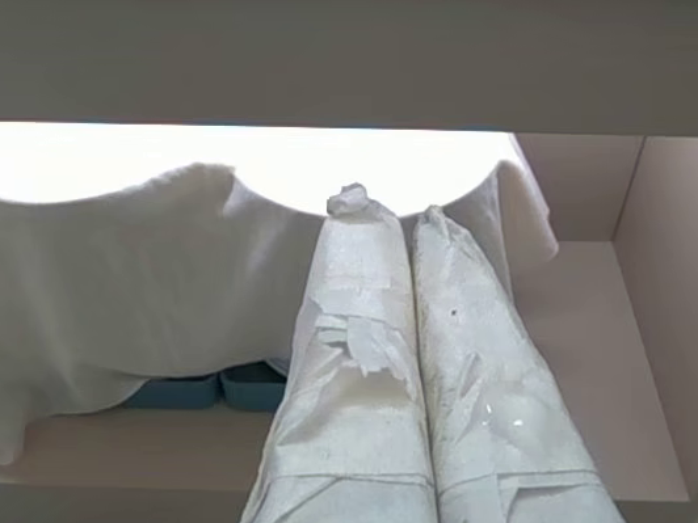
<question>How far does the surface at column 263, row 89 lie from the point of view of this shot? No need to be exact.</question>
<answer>It's about 46 cm away.</answer>
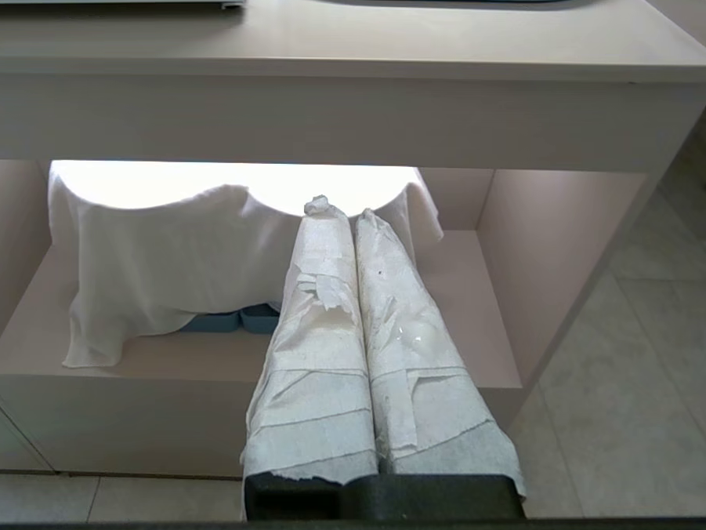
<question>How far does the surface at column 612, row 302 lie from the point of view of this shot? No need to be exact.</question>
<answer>It's about 143 cm away.</answer>
